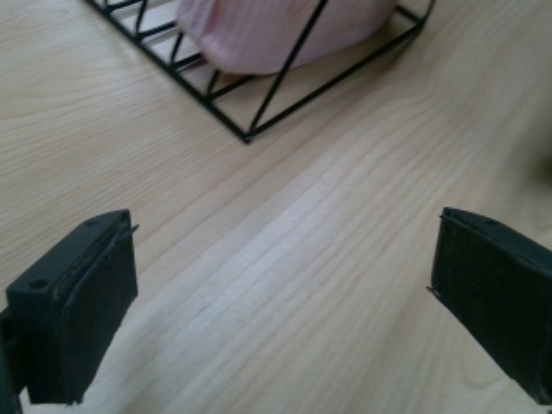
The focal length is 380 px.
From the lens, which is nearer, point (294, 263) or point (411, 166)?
point (294, 263)

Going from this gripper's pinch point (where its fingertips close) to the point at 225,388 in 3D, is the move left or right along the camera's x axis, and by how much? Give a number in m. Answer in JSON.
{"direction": "left", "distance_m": 0.018}

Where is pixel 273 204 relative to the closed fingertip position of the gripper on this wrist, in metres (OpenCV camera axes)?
(-0.001, -0.009, 0.063)

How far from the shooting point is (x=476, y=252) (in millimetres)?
88

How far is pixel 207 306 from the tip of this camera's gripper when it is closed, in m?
0.05

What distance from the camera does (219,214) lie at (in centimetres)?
16.8

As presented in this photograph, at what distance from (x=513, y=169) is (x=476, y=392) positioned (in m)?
0.13

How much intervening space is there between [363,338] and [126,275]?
10.1 centimetres

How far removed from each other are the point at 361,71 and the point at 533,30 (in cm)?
17.9

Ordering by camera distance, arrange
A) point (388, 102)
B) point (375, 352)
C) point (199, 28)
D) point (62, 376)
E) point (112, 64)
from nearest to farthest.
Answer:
point (62, 376) < point (375, 352) < point (199, 28) < point (112, 64) < point (388, 102)

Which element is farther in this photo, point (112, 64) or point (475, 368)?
point (112, 64)

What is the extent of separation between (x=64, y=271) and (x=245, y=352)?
3.58 inches

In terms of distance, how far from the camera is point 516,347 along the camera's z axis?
7.8 centimetres

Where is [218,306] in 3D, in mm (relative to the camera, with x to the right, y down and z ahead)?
(-23, 39, 146)

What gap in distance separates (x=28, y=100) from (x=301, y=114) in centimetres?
14.2

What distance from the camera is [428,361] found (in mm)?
154

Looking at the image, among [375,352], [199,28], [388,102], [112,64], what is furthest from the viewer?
[388,102]

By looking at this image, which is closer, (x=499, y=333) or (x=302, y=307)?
(x=499, y=333)

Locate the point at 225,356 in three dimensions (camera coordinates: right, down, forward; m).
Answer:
(-0.019, 0.055, 0.137)

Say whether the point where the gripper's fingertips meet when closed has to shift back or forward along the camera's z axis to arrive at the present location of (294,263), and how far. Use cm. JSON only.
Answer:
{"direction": "forward", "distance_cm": 5.0}

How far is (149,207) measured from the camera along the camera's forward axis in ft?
0.53

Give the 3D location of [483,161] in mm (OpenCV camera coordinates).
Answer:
(118, -26, 224)

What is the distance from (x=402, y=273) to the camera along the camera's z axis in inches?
6.81

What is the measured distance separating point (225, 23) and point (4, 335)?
155 millimetres

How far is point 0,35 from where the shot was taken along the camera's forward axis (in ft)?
0.64

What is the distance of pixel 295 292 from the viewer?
6.17 inches

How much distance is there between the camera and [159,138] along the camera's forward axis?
182 millimetres
